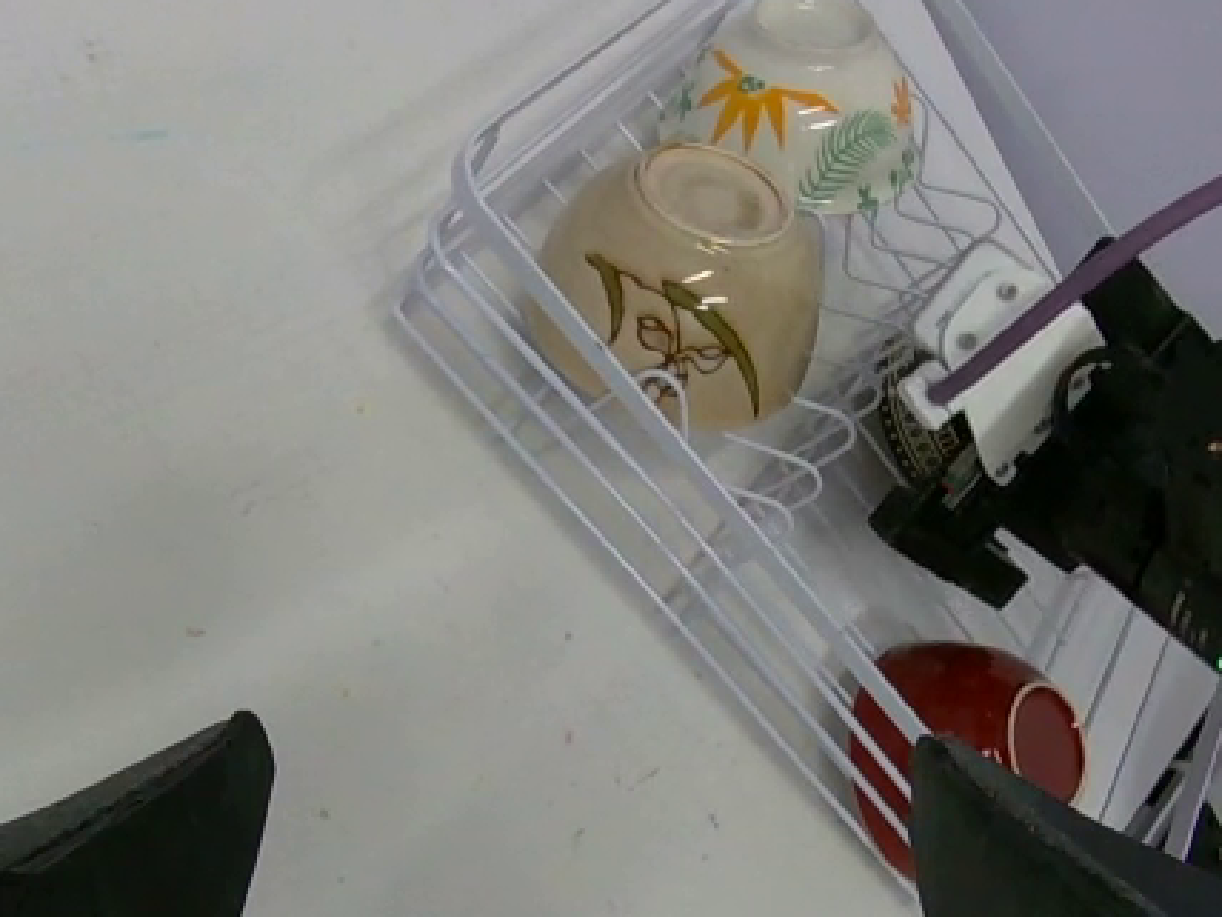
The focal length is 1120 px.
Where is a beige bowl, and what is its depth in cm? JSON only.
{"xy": [680, 255], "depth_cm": 38.3}
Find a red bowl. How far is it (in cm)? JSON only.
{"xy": [972, 692], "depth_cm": 47.9}
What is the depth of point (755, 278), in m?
0.39
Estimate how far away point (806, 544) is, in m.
0.54
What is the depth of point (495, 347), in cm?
46.4
